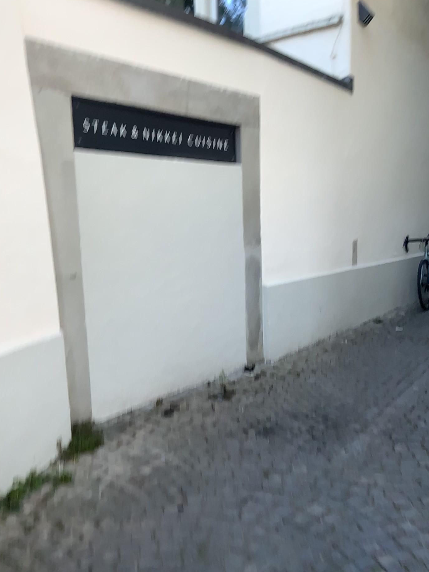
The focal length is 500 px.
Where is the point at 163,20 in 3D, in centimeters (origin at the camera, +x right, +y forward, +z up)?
(-32, 310, 168)

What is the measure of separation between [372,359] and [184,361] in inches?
65.7

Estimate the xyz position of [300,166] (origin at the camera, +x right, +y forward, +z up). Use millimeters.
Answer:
(769, 4431, 1068)

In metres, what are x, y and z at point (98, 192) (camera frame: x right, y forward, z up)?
(-0.67, 2.86, 0.54)

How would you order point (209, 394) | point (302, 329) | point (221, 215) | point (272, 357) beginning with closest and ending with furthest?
point (209, 394), point (221, 215), point (272, 357), point (302, 329)

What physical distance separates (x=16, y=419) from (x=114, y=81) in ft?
6.33

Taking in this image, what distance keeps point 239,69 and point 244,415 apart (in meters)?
2.50

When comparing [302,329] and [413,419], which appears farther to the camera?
[302,329]

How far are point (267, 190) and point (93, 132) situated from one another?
1658 mm

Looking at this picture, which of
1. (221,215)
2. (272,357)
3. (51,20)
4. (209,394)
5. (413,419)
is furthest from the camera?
(272,357)

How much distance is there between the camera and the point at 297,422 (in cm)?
292

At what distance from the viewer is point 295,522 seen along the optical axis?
6.50 ft

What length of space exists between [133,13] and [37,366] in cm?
212

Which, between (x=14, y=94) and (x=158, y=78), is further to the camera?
(x=158, y=78)

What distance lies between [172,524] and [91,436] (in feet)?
2.85

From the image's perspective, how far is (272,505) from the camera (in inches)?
82.5

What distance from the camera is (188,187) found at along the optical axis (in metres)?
3.40

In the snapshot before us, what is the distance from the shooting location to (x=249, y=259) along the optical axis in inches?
155

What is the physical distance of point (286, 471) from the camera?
2.38m

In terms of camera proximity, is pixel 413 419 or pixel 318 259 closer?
pixel 413 419

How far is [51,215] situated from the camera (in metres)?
2.55

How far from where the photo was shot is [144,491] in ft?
7.18

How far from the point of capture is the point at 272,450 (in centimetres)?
258
